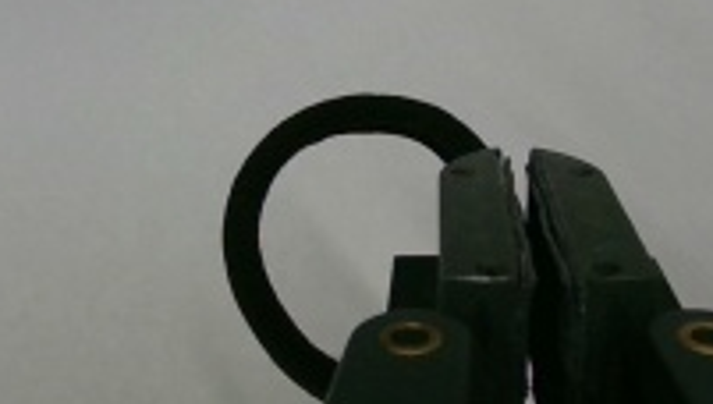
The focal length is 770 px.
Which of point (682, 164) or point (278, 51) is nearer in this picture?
point (682, 164)

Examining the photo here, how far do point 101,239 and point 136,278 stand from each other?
0.014 metres

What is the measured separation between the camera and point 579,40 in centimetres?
20.8

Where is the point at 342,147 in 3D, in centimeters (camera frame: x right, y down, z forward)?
(-0.3, -1.4, 19.8)

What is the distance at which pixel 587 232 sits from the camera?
3.14 inches

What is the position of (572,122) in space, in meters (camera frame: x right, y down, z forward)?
(0.057, -0.021, 0.197)

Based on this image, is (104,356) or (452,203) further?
(104,356)

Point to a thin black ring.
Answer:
(310, 225)

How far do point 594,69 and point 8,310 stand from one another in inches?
6.14

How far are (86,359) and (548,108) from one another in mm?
126

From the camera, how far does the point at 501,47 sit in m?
0.209

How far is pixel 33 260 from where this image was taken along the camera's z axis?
7.49 inches

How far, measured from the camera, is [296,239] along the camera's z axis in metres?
0.187

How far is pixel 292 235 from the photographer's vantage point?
188 millimetres

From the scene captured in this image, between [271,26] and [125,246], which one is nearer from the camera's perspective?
[125,246]

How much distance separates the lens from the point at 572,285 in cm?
7.4

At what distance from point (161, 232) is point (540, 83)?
0.341ft

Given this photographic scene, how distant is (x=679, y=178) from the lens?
0.187 m
